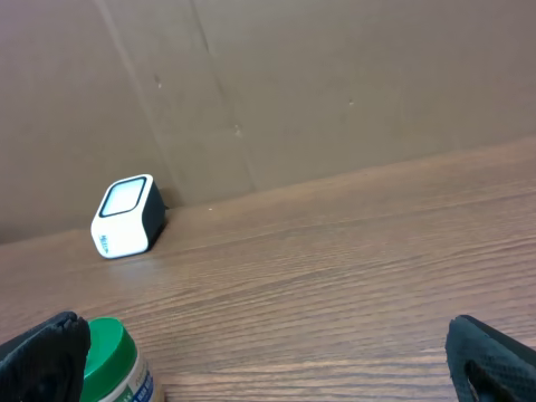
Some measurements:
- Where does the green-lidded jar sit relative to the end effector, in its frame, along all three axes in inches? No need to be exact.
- Travel 4 in to the left, 6 in down and 4 in forward.
